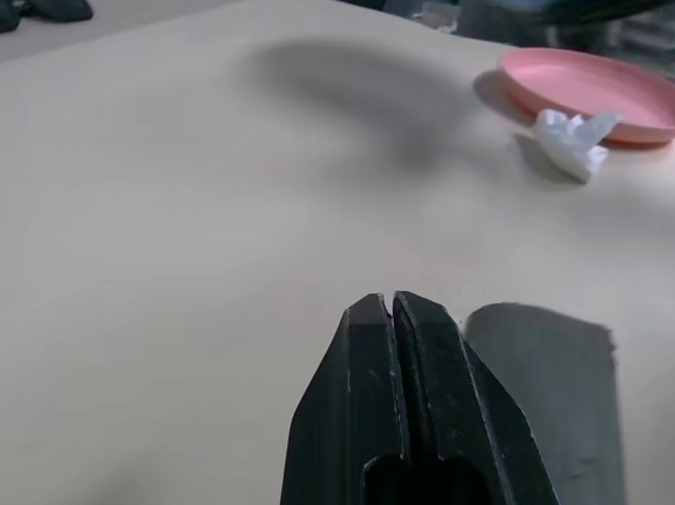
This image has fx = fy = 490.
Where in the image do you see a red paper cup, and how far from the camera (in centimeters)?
not visible
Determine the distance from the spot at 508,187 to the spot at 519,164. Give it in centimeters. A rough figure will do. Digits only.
4
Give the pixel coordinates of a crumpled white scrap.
574,140
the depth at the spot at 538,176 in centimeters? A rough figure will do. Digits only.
35
